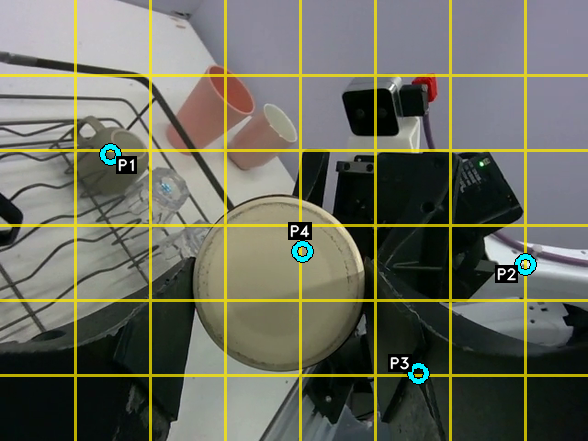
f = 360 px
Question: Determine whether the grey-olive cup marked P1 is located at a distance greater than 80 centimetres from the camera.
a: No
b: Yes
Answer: a

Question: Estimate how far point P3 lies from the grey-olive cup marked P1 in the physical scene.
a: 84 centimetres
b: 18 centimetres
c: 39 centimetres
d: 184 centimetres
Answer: c

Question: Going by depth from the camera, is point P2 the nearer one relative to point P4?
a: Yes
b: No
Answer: b

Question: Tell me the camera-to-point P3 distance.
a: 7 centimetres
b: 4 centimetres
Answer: a

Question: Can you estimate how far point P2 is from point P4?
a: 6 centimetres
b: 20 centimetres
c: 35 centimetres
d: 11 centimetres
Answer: c

